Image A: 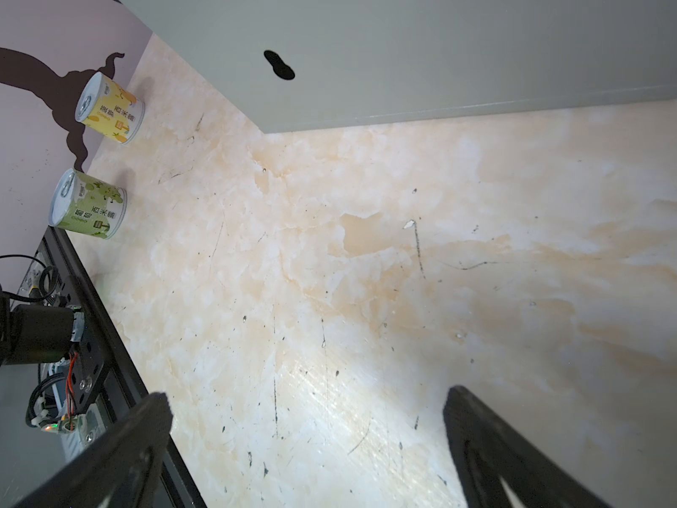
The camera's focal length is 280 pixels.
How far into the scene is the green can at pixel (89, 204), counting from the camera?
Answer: around 32.8 cm
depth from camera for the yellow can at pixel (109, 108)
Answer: around 36.5 cm
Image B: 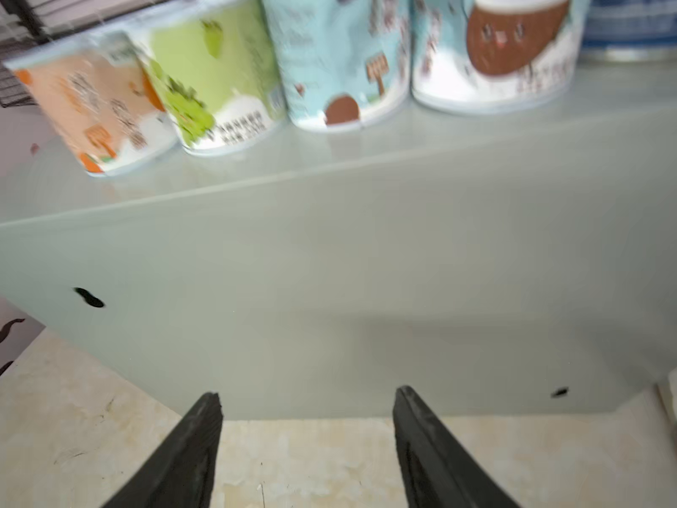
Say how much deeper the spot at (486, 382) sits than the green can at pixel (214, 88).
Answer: around 16.9 cm
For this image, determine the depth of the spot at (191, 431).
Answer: around 7.2 cm
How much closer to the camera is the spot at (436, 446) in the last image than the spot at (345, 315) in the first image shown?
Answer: 11.8 cm
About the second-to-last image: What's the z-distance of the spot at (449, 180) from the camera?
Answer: around 17.9 cm
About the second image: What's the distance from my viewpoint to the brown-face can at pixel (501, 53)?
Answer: around 12.5 cm
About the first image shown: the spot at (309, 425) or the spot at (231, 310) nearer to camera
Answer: the spot at (309, 425)
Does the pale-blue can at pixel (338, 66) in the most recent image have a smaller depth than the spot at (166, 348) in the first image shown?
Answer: yes
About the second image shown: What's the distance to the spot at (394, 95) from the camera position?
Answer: around 15.3 cm
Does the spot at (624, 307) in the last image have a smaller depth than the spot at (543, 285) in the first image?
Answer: no
